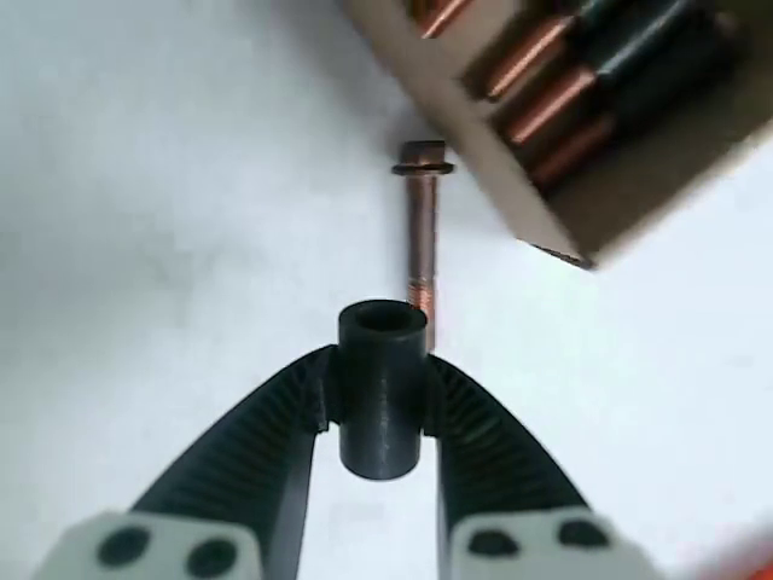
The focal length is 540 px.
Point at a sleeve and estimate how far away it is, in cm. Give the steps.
Position in the image: (381, 363)
Edges: (375, 480), (383, 300)
Size in the image = √((383 - 375)² + (480 - 300)²) = 180 px
Actual size ≈ 4.4 cm
Distance = focal length × actual size / size in the image = 540 × 4.4 / 180 = 13.2 cm
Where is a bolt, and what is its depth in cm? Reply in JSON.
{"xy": [420, 230], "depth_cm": 18.6}
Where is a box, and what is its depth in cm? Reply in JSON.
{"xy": [497, 151], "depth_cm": 14.4}
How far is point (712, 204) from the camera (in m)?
0.21
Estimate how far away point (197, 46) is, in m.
0.17
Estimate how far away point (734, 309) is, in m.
0.22
